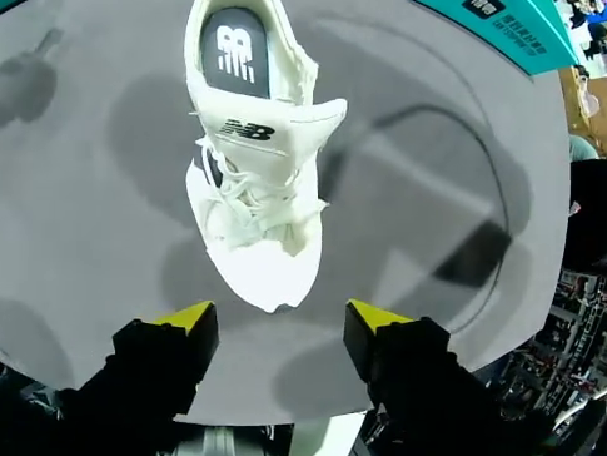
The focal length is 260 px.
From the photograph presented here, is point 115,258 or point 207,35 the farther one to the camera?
point 115,258

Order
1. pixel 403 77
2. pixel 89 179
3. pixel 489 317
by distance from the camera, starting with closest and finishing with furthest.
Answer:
pixel 89 179
pixel 403 77
pixel 489 317

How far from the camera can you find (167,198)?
0.745 feet

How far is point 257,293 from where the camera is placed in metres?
0.207

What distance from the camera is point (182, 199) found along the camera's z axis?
23.1cm

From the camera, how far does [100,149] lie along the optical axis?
7.89 inches

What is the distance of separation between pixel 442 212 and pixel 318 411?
1.036 feet

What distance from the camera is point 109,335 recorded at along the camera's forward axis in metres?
0.228

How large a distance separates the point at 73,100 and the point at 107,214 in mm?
138

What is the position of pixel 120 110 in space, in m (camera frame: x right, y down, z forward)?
(-0.181, -0.115, 0.200)

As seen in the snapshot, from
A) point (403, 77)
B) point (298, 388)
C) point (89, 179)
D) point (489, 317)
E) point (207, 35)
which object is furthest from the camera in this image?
point (489, 317)

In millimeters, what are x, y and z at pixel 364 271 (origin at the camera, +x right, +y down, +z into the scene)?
(69, 48, 289)

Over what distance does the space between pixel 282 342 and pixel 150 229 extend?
184mm

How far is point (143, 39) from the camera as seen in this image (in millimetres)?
190

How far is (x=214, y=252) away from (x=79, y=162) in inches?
7.11

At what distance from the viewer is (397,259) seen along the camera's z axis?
298 millimetres

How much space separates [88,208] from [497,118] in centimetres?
57.1

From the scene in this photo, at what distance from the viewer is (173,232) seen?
23.3cm

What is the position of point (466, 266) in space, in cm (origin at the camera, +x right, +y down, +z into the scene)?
(23.9, 5.9, 33.4)

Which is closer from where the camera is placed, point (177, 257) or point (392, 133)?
point (177, 257)

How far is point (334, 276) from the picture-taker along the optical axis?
28.0 centimetres

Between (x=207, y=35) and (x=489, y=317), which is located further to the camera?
(x=489, y=317)

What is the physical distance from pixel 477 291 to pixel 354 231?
0.259 metres
